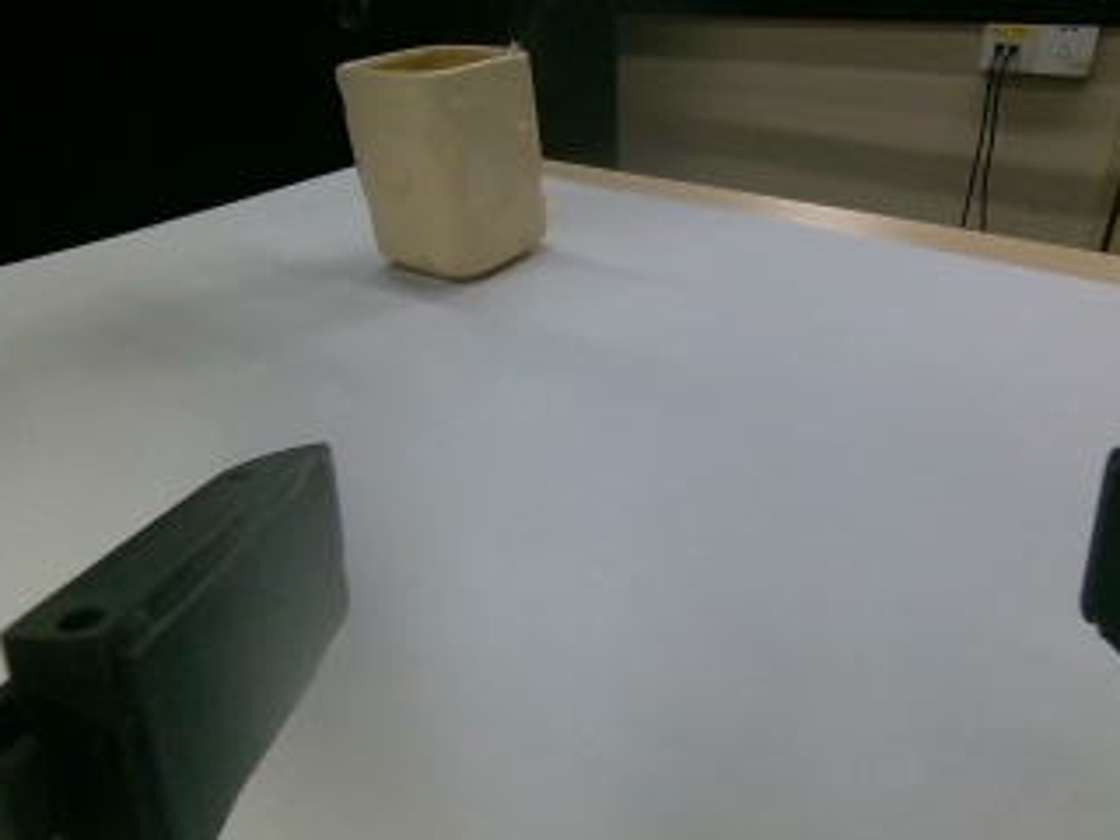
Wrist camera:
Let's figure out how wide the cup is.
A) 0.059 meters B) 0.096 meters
B) 0.096 meters
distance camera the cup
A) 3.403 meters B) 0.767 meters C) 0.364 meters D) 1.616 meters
C) 0.364 meters
